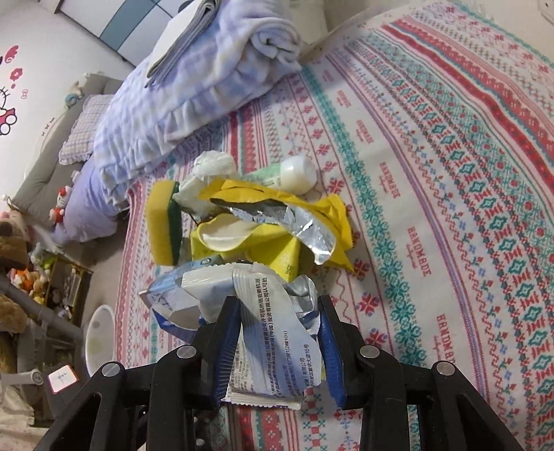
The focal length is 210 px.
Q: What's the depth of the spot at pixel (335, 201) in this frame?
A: 20.7 cm
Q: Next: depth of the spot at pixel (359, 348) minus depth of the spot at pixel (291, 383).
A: -2.4 cm
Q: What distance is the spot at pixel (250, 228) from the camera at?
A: 18.6 cm
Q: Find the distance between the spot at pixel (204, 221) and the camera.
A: 25.2 cm
